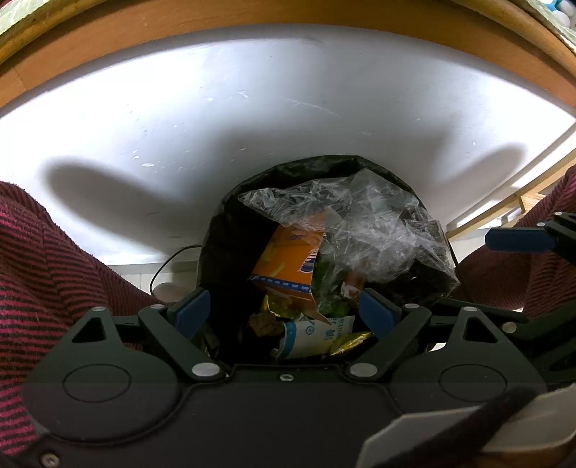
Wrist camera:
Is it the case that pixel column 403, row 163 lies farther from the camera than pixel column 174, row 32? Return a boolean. true
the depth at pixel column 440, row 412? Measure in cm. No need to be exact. That's 4 cm.
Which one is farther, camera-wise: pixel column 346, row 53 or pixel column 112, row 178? That would be pixel column 112, row 178.
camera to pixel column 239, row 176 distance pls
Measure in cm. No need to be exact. 35 cm from the camera.
